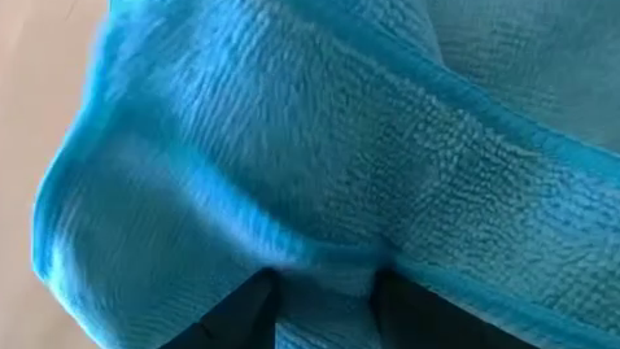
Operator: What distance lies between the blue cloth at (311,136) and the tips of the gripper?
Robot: 1.6 in.
